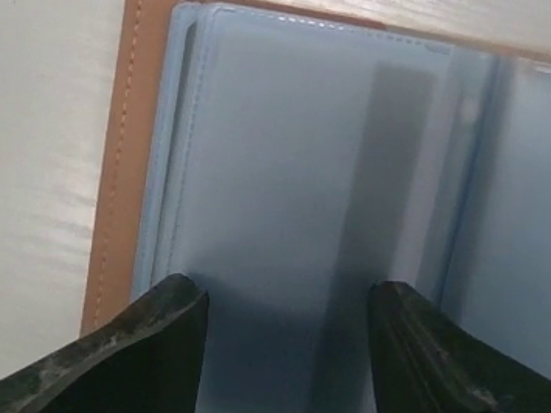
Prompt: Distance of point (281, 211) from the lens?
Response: 15.1 cm, roughly.

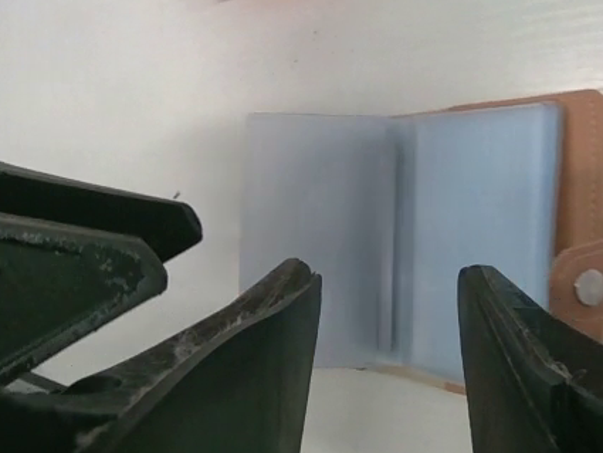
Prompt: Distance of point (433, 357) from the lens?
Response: 22.4 cm, roughly.

